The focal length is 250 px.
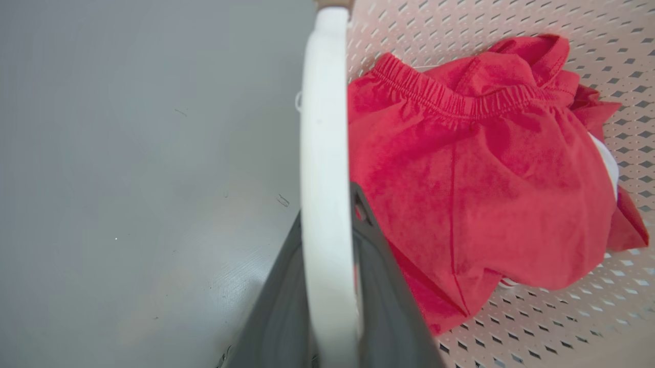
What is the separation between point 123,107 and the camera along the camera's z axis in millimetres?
272

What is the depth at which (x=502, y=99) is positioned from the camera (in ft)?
0.510

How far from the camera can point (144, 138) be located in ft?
0.884

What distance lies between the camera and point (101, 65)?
0.900 ft

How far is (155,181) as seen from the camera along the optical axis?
26.8 centimetres

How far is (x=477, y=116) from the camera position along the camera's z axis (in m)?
0.159

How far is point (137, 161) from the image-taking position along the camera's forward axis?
26.8 centimetres

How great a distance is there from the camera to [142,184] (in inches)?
10.53

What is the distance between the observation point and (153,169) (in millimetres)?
268
